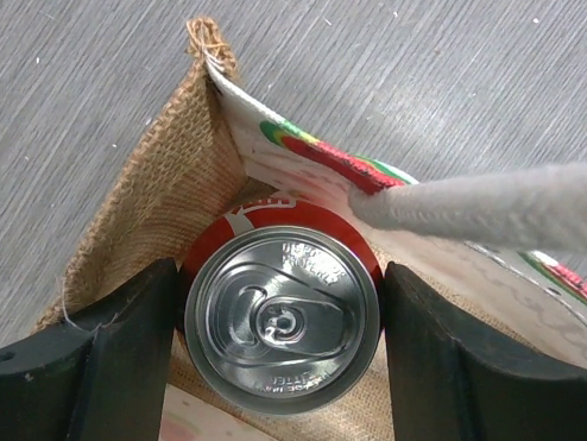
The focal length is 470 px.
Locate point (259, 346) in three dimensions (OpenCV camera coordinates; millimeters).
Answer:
(-9, 34, 124)

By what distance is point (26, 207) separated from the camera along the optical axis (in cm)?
23.7

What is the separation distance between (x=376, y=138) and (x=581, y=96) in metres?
0.108

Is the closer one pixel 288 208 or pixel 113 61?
pixel 288 208

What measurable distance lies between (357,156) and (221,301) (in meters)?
0.138

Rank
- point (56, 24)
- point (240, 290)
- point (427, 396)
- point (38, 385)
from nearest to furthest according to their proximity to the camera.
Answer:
point (38, 385) < point (427, 396) < point (240, 290) < point (56, 24)

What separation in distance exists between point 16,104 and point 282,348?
0.657 feet

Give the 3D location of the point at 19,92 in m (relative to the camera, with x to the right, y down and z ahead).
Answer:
(-0.140, -0.066, 0.233)

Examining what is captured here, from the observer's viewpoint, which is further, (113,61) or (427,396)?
(113,61)

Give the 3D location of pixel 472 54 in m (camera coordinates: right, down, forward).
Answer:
(0.091, -0.084, 0.237)

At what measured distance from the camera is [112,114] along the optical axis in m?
0.235

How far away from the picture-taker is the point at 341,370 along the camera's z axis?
0.411ft

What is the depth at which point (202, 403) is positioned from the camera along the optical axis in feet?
0.784

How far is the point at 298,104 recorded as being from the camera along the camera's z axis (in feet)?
0.776

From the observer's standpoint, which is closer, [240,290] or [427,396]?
[427,396]

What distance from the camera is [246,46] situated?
0.234m

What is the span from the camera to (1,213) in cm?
23.7

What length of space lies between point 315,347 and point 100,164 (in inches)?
6.53

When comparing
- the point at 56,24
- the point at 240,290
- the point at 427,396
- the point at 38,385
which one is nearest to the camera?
the point at 38,385

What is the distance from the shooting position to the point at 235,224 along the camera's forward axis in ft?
0.424

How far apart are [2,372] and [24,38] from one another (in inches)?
8.93

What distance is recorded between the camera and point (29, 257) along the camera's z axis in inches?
9.40

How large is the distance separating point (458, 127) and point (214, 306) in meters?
0.172
